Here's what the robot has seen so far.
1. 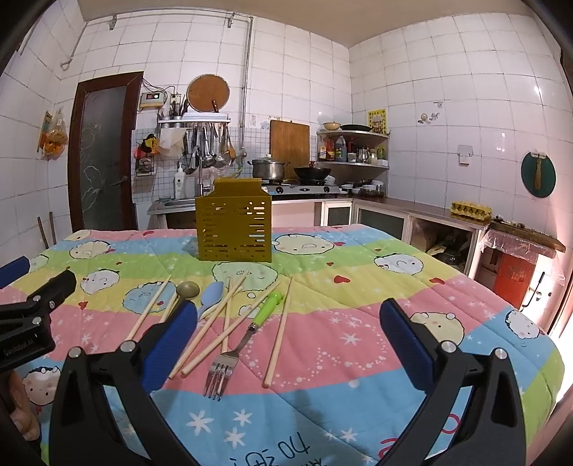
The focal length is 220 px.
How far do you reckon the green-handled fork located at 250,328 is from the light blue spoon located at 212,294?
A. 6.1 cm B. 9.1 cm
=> B
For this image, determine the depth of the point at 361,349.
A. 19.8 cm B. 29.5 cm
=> A
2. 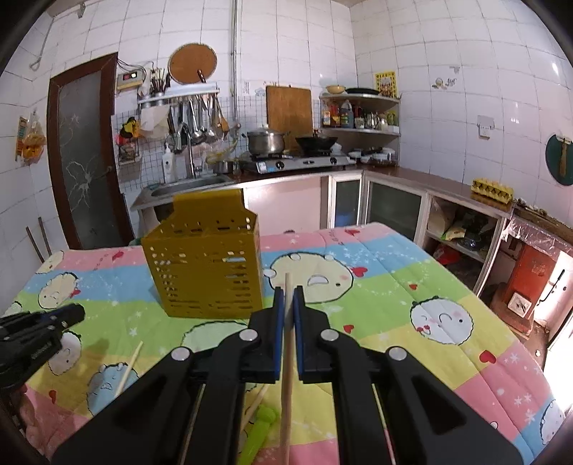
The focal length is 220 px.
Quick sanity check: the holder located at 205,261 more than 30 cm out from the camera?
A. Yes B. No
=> B
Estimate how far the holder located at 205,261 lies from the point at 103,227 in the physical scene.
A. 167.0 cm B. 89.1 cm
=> A
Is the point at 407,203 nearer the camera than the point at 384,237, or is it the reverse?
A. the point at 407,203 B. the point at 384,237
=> B
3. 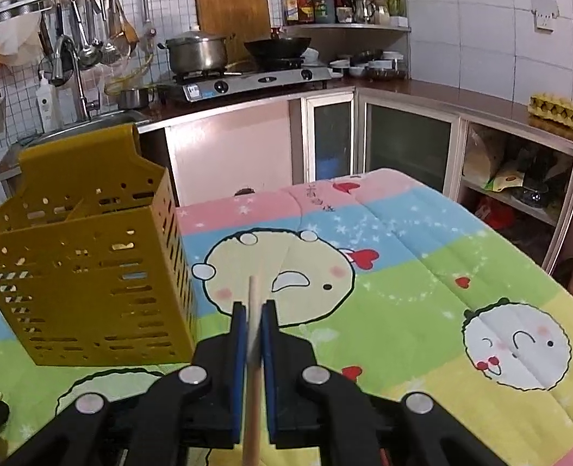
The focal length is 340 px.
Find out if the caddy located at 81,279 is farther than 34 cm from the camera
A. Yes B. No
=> B
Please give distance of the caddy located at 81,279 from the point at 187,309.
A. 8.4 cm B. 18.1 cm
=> A
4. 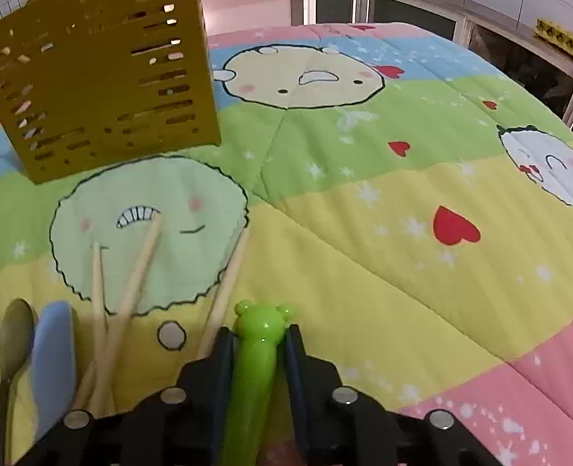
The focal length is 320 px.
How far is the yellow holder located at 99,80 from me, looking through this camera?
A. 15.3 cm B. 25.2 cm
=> A
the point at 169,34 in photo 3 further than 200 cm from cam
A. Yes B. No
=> B
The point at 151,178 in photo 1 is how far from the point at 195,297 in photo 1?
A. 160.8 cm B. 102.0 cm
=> A
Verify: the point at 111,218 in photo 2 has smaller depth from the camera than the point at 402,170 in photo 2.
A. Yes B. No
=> A
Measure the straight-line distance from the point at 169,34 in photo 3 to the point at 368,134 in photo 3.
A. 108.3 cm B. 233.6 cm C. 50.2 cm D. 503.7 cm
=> A
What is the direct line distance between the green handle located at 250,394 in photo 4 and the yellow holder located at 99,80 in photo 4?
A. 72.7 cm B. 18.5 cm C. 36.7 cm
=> B
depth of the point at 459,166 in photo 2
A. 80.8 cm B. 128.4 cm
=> B
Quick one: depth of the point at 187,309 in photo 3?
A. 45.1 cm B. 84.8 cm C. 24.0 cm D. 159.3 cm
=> C
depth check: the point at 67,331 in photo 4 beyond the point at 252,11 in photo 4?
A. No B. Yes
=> A
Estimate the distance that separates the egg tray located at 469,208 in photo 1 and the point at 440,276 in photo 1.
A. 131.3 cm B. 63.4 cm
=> A
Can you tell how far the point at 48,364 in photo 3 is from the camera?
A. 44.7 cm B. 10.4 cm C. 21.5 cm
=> C
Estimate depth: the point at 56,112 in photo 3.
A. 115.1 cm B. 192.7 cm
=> A
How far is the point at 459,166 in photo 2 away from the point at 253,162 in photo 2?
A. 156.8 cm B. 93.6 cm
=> A
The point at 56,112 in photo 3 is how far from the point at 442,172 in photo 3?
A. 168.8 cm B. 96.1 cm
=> A
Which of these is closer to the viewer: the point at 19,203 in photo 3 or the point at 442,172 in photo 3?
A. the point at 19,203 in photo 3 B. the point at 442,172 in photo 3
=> A
